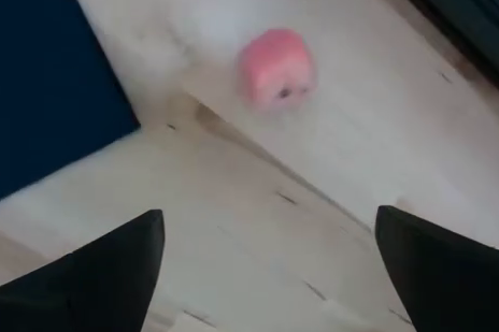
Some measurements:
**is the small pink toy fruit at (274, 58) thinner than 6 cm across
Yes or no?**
Yes.

